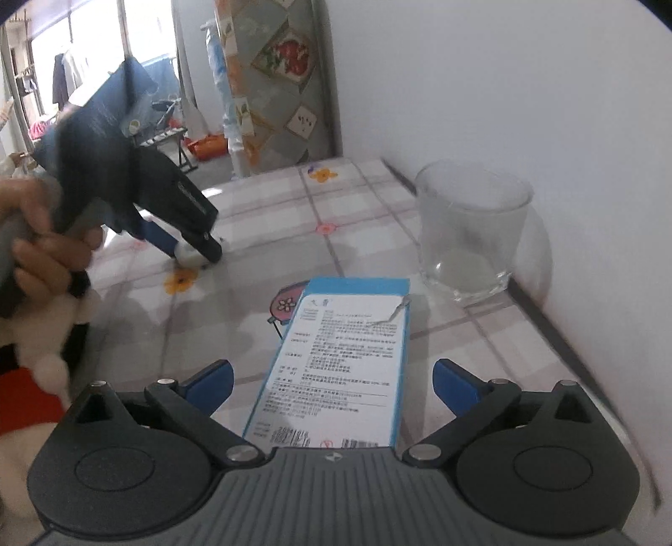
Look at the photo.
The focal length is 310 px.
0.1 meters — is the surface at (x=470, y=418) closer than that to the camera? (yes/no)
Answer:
yes
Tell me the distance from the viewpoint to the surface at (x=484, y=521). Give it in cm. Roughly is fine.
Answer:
approximately 4 centimeters
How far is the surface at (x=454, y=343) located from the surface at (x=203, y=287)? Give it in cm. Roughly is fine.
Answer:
approximately 20 centimeters
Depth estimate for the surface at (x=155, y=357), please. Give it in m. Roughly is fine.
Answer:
approximately 0.20 meters
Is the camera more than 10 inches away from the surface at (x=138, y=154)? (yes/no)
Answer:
no
